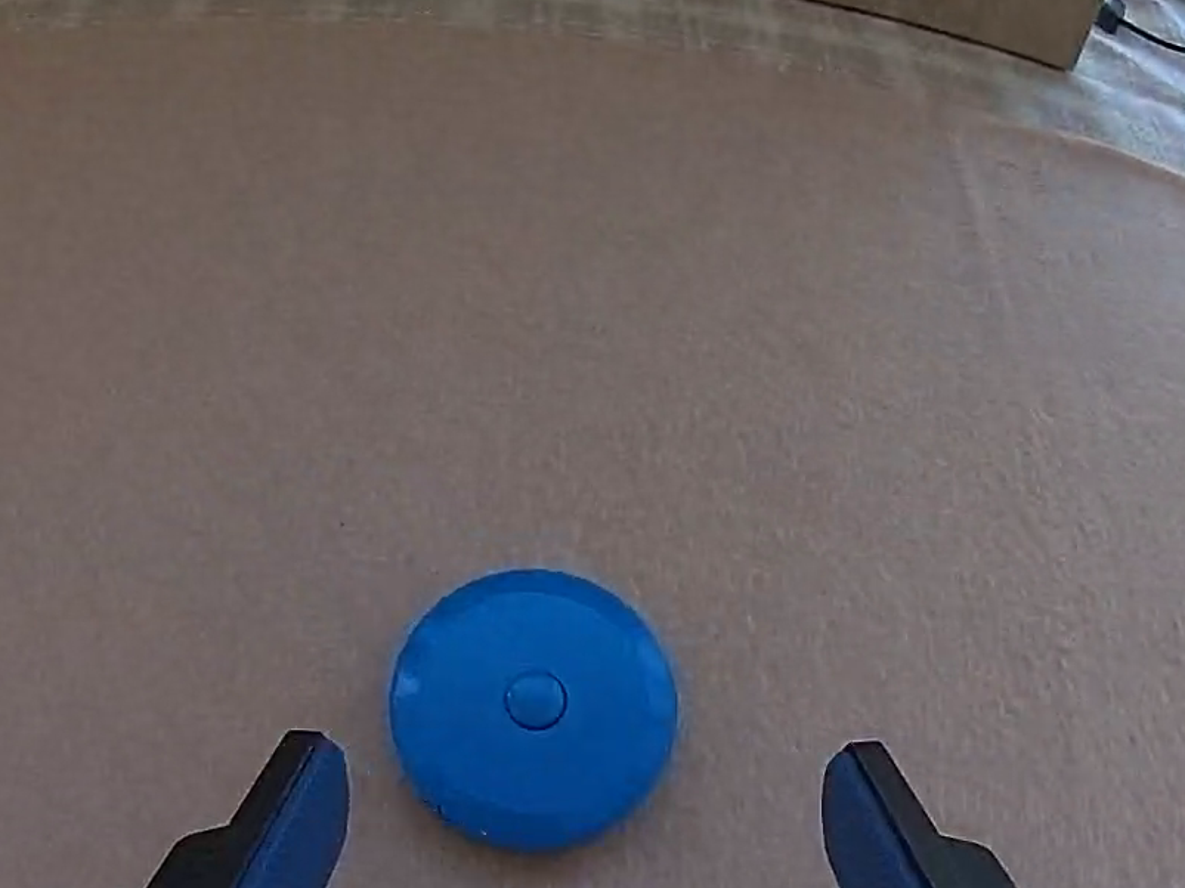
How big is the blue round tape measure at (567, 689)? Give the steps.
True size ≈ 4.9 cm
Opposite edges: (408, 778), (655, 641)
Apparent size = √((655 − 408)² + (778 − 641)²) = 282 px
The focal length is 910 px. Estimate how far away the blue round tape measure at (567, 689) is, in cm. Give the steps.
Distance from the camera = focal length × true size / apparent size = 910 × 4.9 / 282 = 15.8 cm
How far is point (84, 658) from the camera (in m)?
0.158
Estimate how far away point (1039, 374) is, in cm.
21.8
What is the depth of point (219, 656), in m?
0.162
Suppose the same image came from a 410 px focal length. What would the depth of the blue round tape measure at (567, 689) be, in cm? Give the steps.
Distance from the camera = focal length × true size / apparent size = 410 × 4.9 / 282 = 7.1 cm
